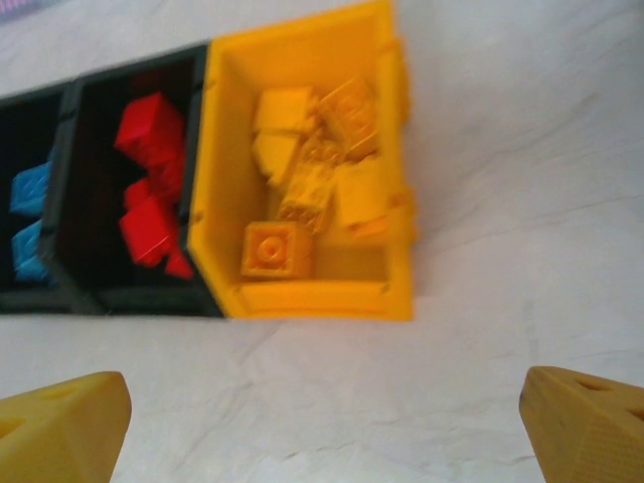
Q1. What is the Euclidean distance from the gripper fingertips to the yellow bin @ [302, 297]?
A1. 145 millimetres

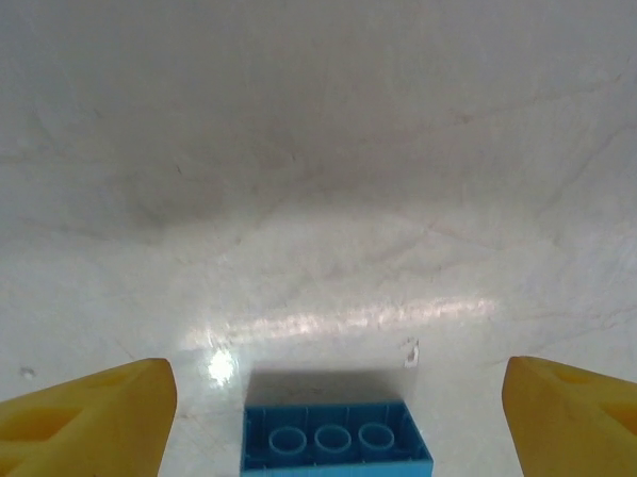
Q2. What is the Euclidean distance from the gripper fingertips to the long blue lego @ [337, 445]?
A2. 70 millimetres

